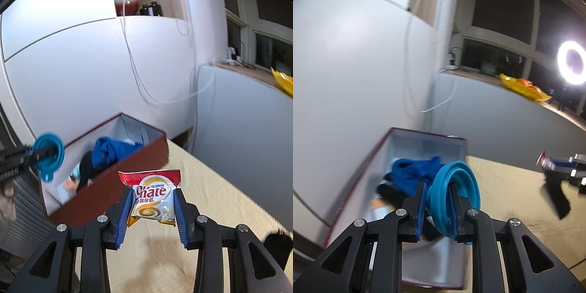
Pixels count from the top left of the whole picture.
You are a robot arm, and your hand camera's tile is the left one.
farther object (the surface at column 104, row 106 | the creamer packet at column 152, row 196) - the surface at column 104, row 106
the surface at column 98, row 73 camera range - 31.8 centimeters
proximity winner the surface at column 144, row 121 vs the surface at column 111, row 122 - the surface at column 111, row 122
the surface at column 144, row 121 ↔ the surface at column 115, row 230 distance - 45.1 centimeters
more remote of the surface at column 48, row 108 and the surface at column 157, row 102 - the surface at column 157, row 102
